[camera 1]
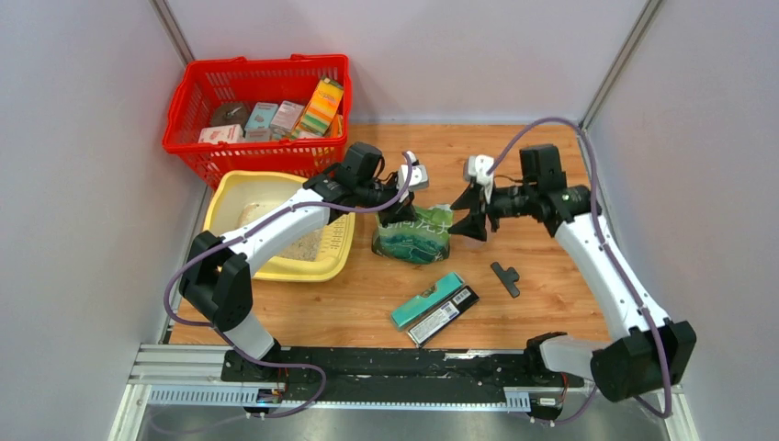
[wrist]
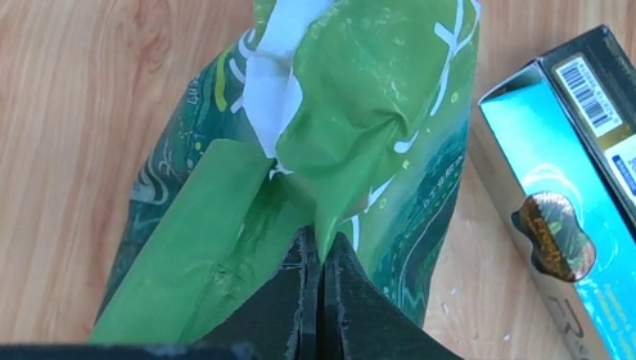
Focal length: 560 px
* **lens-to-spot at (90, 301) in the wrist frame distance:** 12.3 inches
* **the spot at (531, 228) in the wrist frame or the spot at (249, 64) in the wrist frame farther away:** the spot at (531, 228) in the wrist frame
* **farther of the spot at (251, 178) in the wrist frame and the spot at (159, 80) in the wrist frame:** the spot at (159, 80) in the wrist frame
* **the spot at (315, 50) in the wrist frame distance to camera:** 5.2 inches
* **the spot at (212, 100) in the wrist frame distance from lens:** 7.1 inches
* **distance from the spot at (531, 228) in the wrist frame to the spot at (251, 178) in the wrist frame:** 7.7 inches
